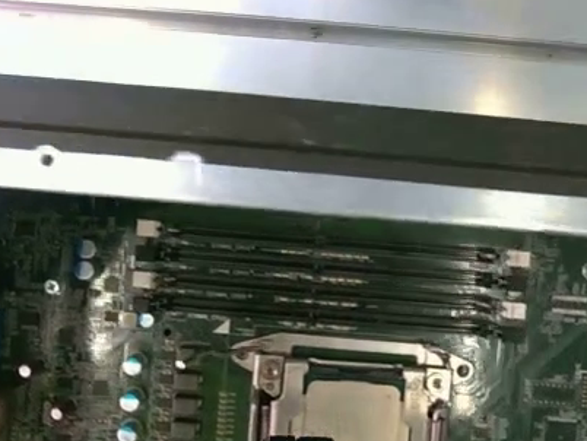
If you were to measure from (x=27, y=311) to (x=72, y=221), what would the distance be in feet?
0.14

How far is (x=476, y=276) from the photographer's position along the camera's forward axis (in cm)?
25.0

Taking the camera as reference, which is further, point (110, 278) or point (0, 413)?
point (110, 278)

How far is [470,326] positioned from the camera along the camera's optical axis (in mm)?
250

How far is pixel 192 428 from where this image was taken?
0.785 feet

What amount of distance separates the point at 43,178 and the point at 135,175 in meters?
0.02

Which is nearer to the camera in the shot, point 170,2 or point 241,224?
point 241,224

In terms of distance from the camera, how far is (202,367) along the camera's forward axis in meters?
0.24

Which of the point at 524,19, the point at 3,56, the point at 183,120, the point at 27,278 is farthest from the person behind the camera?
the point at 524,19

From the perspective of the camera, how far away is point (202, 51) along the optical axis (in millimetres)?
276

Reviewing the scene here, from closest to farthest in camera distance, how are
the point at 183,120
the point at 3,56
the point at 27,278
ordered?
the point at 183,120 → the point at 27,278 → the point at 3,56

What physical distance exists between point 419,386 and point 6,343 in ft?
0.58

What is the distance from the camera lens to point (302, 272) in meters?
0.25

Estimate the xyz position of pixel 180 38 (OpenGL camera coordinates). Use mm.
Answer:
(-54, 86, -275)

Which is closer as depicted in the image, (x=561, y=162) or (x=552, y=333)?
(x=561, y=162)

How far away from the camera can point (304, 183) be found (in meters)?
0.10

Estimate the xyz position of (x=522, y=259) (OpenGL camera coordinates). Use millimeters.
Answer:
(92, -16, -237)

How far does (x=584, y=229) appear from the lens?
101mm

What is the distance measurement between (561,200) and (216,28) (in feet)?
0.70

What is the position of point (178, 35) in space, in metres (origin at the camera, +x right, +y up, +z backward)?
(-0.055, 0.088, -0.275)

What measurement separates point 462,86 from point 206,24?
0.13 m

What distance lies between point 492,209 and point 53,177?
0.07 metres

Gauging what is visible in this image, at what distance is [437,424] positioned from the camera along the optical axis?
0.24 metres
